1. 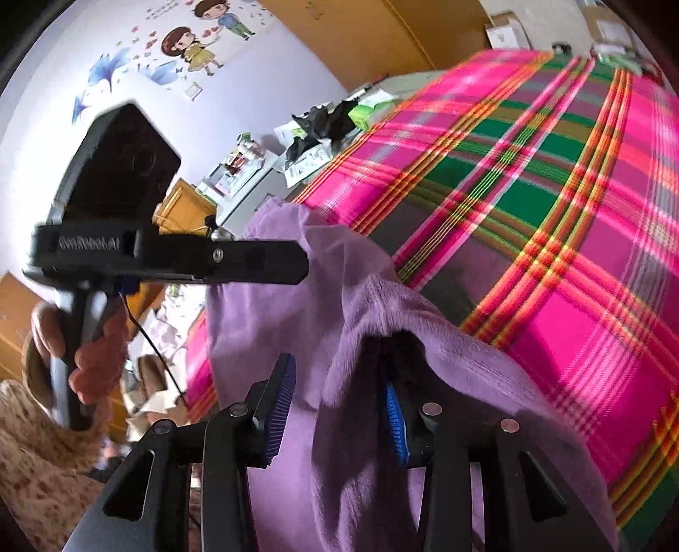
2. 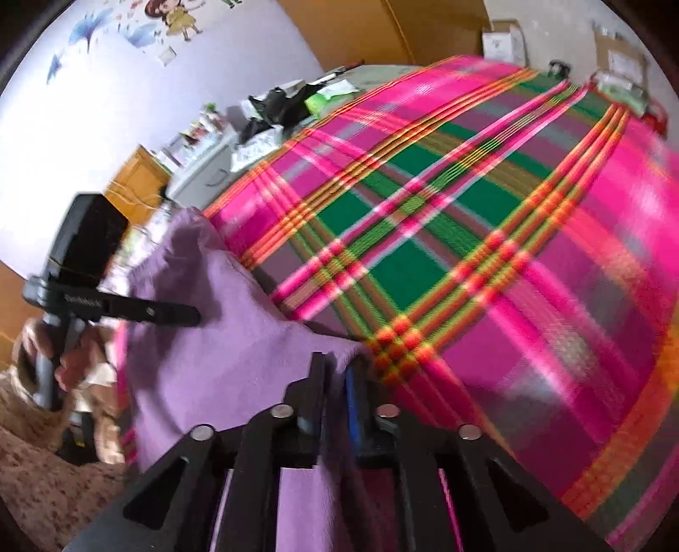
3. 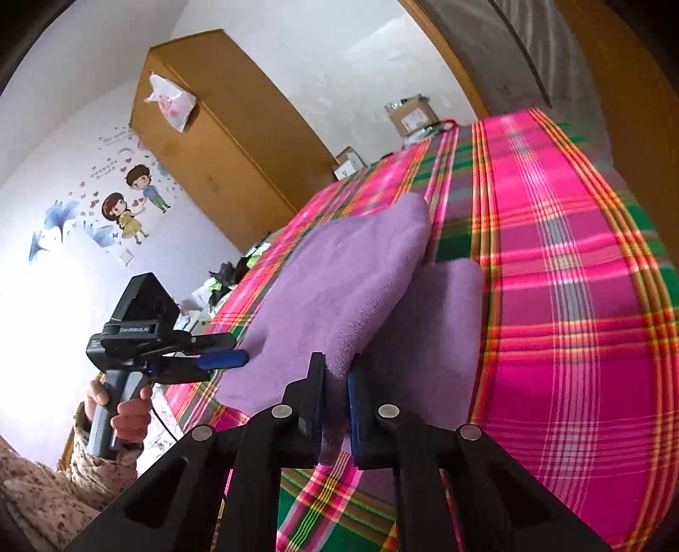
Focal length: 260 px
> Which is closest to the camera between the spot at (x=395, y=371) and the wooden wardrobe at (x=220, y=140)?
The spot at (x=395, y=371).
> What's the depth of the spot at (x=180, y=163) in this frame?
Around 140.7 centimeters.
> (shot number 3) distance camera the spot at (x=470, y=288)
Around 15.9 centimeters.
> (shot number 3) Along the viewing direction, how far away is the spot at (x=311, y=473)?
Around 16.2 centimeters.
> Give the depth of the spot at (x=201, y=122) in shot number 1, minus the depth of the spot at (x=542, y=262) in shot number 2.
99.7 centimeters.
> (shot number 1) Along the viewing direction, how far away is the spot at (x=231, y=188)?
Around 115.4 centimeters.
